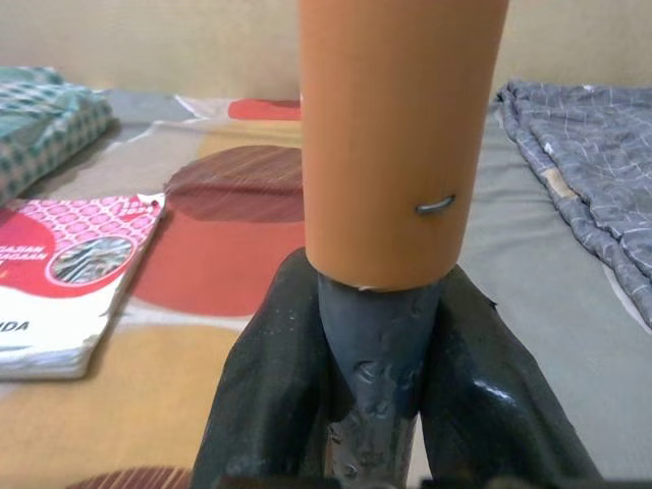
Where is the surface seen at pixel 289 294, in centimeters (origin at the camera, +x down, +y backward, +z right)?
(0.9, -7.1, -0.7)

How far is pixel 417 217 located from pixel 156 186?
0.61 m

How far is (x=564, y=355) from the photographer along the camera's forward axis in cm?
38.5

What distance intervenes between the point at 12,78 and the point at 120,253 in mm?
414

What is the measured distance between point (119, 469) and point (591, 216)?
0.59m

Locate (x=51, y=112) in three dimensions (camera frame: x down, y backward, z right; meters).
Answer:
(-0.196, -0.616, -0.417)

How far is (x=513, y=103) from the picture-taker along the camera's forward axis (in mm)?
860

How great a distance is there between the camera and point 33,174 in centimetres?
56.7

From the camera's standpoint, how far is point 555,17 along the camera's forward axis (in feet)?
2.86

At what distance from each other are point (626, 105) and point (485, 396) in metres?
1.06

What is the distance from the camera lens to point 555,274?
0.48 metres

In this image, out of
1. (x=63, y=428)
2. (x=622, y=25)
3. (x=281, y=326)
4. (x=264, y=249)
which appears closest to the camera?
(x=281, y=326)

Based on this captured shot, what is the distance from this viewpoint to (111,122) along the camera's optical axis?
0.77m

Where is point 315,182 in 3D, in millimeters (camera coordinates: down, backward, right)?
(-9, -61, -2)

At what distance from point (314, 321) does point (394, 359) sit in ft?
0.05

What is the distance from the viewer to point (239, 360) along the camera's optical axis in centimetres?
6.2

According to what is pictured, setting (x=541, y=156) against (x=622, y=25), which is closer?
(x=541, y=156)

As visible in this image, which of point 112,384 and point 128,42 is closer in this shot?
point 112,384

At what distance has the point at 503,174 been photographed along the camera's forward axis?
67.8 centimetres

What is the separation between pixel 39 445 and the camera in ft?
0.98

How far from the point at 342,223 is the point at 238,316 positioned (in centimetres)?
36.5

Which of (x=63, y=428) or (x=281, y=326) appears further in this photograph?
(x=63, y=428)

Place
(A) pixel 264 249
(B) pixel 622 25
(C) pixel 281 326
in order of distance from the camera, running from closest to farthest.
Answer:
(C) pixel 281 326
(A) pixel 264 249
(B) pixel 622 25
